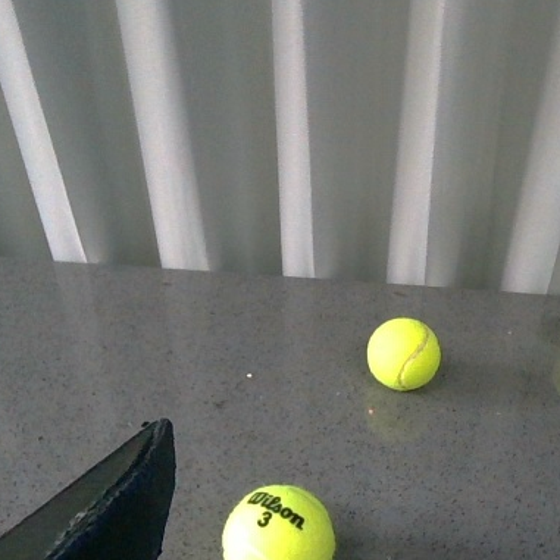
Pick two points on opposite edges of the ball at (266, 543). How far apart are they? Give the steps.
Actual span ≈ 6.6 cm
Edge pixels: (222, 543), (334, 543)
Apparent span = 334 − 222 = 112 px
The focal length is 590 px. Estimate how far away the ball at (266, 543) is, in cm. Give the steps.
Distance from the camera = focal length × actual span / apparent span = 590 × 6.6 / 112 = 34.8 cm
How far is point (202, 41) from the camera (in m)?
0.597
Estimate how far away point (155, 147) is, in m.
0.653
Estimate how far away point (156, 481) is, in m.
0.091
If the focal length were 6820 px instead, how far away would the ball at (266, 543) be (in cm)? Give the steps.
Distance from the camera = focal length × actual span / apparent span = 6820 × 6.6 / 112 = 401.9 cm
